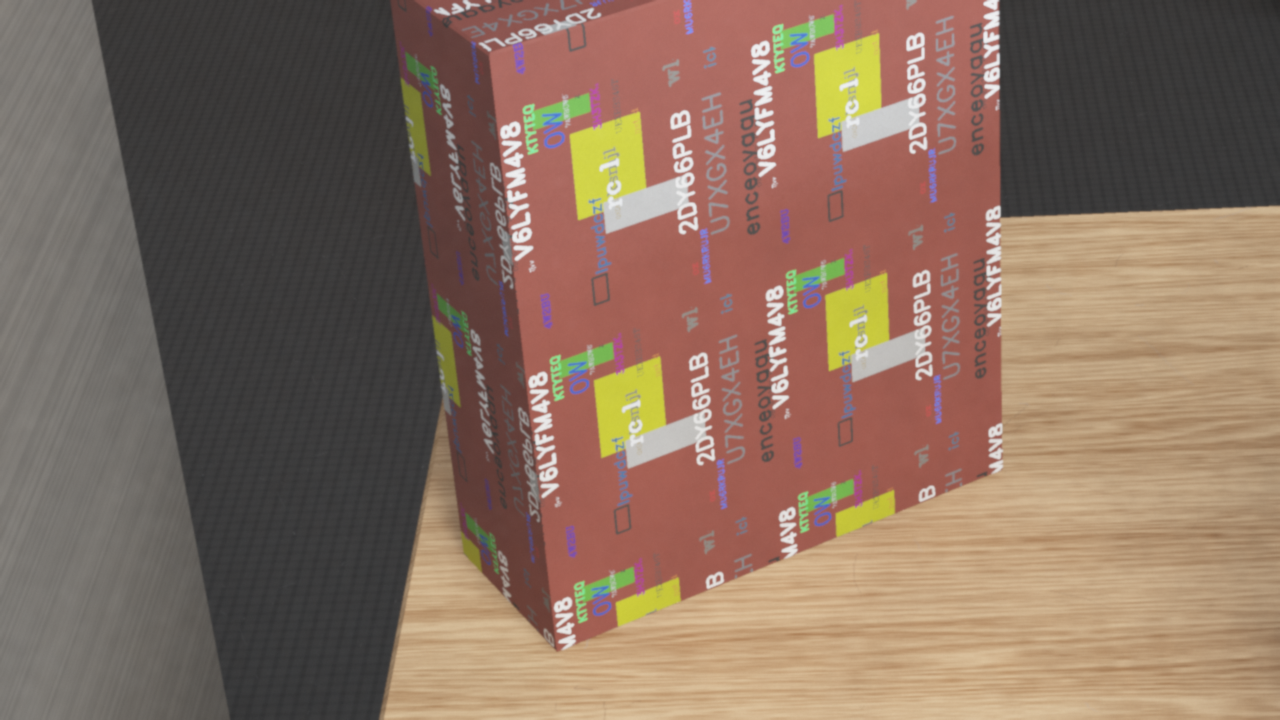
The range from the camera to point (706, 384) is 34 inches.
In this photo, of point (126, 662) and point (836, 75), the one closer to the camera is point (836, 75).
Between point (836, 75) and point (711, 525), the distance is 6 inches.
The estimated depth of point (800, 517) from the camera is 36 inches.
The camera sees point (711, 525) at a depth of 35 inches.
Point (994, 434) is at a depth of 37 inches.
A straight line from point (706, 384) to point (126, 662) would be 13 inches long.
